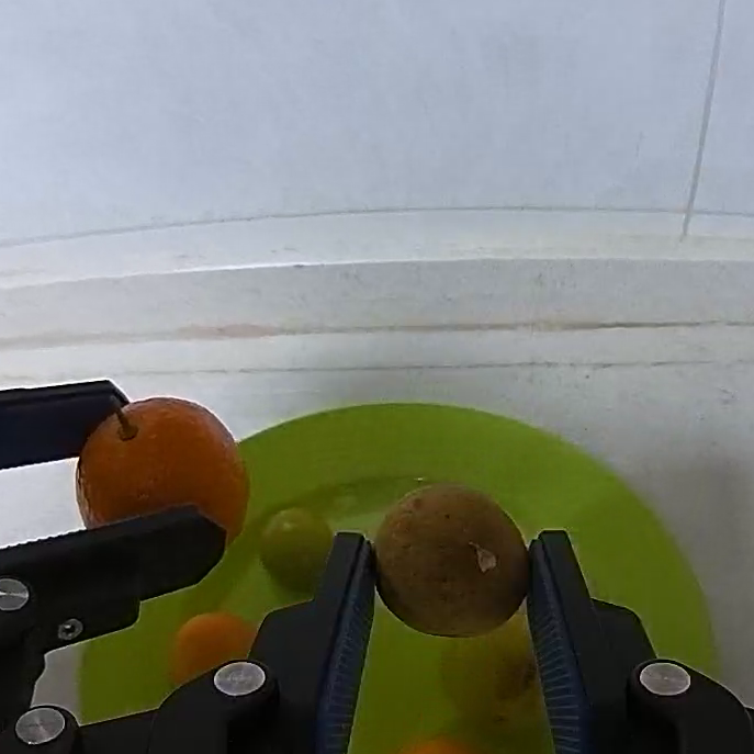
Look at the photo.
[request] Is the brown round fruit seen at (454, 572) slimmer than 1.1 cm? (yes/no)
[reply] no
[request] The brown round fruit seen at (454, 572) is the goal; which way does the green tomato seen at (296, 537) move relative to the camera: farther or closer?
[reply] closer
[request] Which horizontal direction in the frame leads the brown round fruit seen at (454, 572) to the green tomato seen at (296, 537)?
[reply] left
